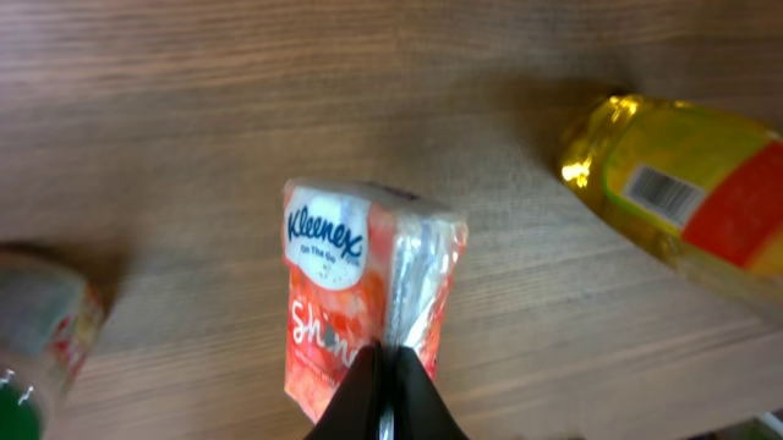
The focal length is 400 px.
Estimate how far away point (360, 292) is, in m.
0.094
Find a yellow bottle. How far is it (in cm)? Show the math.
Position in the image: (685, 194)
Opposite edges: (660, 258), (727, 113)
Span in pixels = √((727 - 660)² + (258 - 113)²) = 160 px
Physical span ≈ 6.4 cm
Depth = focal length · physical span / span in pixels = 400 · 6.4 / 160 = 16.0 cm
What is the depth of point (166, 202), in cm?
17.5
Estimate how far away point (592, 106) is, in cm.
20.2
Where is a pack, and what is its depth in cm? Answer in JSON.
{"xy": [349, 287], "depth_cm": 9.6}
